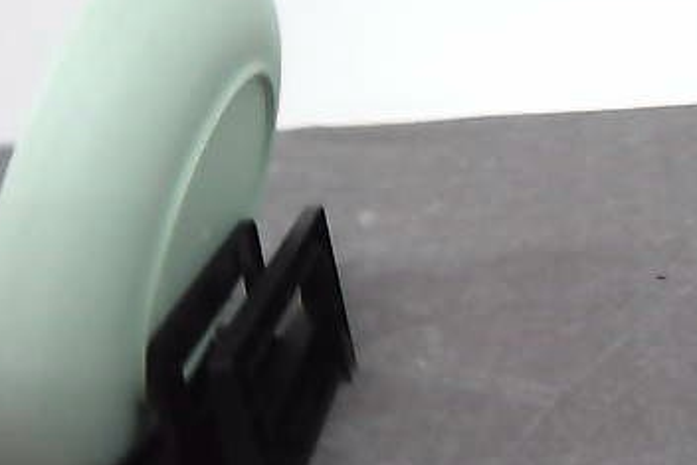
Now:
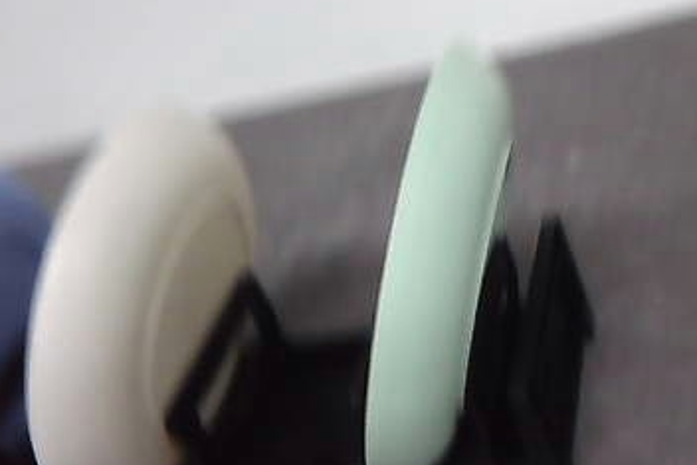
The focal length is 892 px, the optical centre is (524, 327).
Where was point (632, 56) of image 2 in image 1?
[444, 146]
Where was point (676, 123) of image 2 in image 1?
[479, 200]
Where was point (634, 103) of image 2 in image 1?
[439, 181]
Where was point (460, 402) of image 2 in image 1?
[136, 372]
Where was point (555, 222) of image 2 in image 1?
[317, 213]
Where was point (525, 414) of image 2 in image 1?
[226, 399]
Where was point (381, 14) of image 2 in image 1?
hidden
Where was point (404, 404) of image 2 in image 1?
[35, 328]
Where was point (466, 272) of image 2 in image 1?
[159, 164]
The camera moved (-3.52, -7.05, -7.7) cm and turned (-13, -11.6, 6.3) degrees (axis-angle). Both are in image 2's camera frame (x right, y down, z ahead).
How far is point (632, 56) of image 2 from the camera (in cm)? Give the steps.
Same point in image 1: (444, 146)
Lens distortion: small
Corrected for the turn = (444, 146) rotated by (13, 11.6, -6.3) degrees = (594, -79)
Disparity in y = -79 - 56 = -135 px
Pixels from centre = -79 - 327 = -406 px
Depth = (focal length * move down - pixels from centre * move ahead) / disparity = (892 * (-7.05) - (-406) * (-7.7)) / (-135) = (-6288.6 - 3126.2) / (-135) = -9414.8 / (-135) = 69.7 cm
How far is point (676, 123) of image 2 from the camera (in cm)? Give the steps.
Same point in image 1: (479, 200)
Lens distortion: small
Corrected for the turn = (479, 200) rotated by (13, 11.6, -6.3) degrees = (637, -24)
Disparity in y = -24 - 123 = -147 px
Pixels from centre = -24 - 327 = -351 px
Depth = (focal length * move down - pixels from centre * move ahead) / disparity = (892 * (-7.05) - (-351) * (-7.7)) / (-147) = (-6288.6 - 2702.7) / (-147) = -8991.3 / (-147) = 61.2 cm
